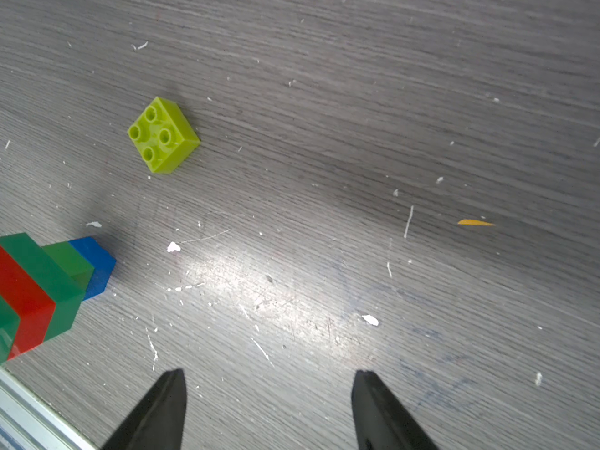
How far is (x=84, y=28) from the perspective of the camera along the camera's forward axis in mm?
211

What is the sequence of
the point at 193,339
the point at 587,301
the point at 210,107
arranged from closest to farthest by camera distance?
1. the point at 587,301
2. the point at 210,107
3. the point at 193,339

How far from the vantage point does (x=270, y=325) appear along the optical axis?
0.202 metres

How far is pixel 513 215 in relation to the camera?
0.157 metres

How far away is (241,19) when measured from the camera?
17.9 centimetres

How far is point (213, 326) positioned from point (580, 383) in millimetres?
201

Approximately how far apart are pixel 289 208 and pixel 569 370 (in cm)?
15.6

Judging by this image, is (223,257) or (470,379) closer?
(470,379)

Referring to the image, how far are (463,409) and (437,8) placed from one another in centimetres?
19.4

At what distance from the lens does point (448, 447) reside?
7.13 inches

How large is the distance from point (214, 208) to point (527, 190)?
172 mm

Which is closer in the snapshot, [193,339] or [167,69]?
[167,69]

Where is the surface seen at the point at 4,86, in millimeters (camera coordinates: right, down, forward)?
(-259, -113, 243)

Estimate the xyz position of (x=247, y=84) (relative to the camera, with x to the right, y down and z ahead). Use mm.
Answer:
(-34, -81, 184)

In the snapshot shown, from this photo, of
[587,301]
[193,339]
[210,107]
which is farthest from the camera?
[193,339]

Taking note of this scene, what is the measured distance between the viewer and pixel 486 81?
0.497 feet

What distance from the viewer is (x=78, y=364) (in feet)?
0.861

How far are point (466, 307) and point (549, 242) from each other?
0.047 m

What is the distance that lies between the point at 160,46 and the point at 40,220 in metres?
0.181

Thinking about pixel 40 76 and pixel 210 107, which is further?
pixel 40 76

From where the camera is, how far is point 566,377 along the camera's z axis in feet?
0.528

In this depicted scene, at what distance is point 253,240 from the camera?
0.197m

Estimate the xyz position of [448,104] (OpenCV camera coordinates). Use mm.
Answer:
(73, -56, 157)
